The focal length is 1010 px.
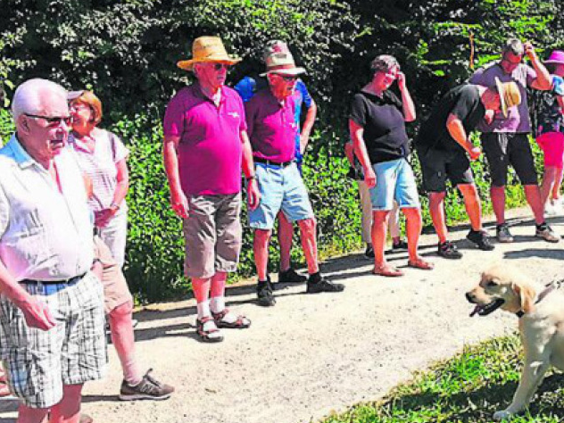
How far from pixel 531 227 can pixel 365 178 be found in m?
2.75

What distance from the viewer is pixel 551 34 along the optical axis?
42.2 ft

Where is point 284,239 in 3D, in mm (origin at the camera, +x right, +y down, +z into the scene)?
(31, 243, 8694)

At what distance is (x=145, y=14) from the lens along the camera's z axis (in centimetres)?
924

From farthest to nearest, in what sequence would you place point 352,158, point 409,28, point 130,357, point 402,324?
point 409,28 → point 352,158 → point 402,324 → point 130,357

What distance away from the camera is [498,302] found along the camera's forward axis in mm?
5264

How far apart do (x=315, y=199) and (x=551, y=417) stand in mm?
5295

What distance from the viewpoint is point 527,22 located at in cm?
1200

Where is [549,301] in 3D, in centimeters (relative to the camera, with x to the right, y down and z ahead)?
(141, 47, 519)

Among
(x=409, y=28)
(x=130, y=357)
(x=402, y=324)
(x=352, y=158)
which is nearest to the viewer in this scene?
(x=130, y=357)

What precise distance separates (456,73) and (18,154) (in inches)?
322

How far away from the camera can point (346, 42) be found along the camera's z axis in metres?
10.9

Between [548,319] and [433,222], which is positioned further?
[433,222]

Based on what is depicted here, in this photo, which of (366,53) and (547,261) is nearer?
(547,261)

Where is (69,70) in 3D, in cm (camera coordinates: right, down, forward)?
(-181, -121, 894)

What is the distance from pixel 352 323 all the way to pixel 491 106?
9.34 feet

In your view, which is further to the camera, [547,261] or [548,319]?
[547,261]

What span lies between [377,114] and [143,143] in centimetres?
209

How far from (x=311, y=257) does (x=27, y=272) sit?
416cm

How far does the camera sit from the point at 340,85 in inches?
440

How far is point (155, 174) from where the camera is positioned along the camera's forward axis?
8.87 m

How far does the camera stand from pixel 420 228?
958cm

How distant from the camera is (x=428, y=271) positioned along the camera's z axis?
8.79 meters
